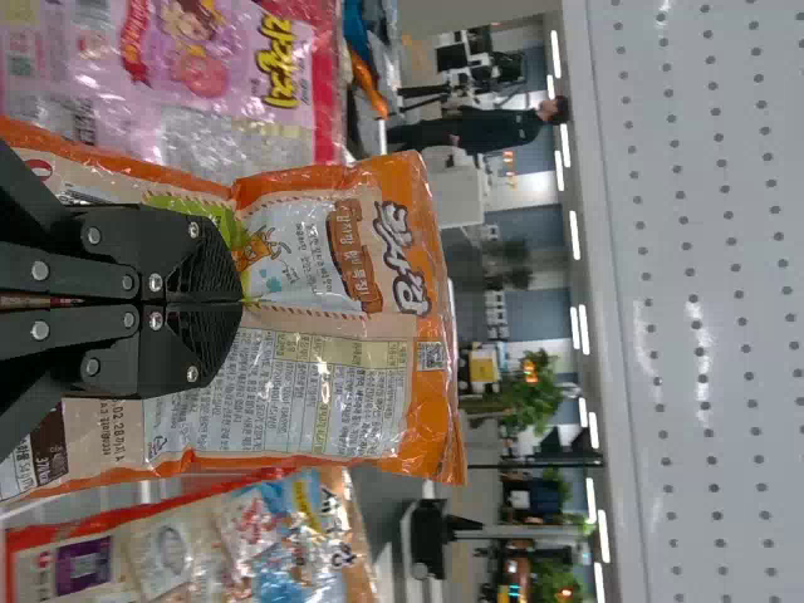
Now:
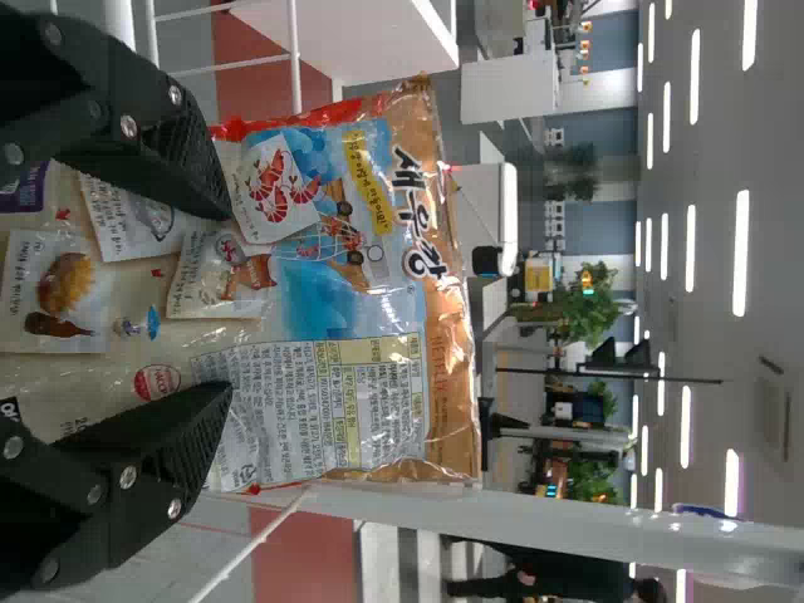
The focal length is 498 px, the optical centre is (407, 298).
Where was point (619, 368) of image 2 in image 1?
[567, 457]
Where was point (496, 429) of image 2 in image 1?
[451, 530]
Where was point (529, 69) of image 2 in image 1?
[460, 181]
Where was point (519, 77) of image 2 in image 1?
[451, 188]
